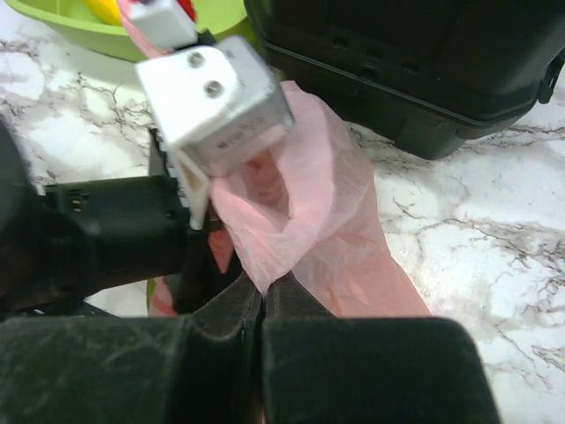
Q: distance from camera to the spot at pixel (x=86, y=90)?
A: 38.7 cm
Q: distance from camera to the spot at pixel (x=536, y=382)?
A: 28.0 cm
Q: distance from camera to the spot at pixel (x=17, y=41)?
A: 41.2 cm
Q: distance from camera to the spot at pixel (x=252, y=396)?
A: 6.4 cm
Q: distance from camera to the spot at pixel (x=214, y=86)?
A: 11.8 cm
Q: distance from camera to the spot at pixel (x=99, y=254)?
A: 15.6 cm
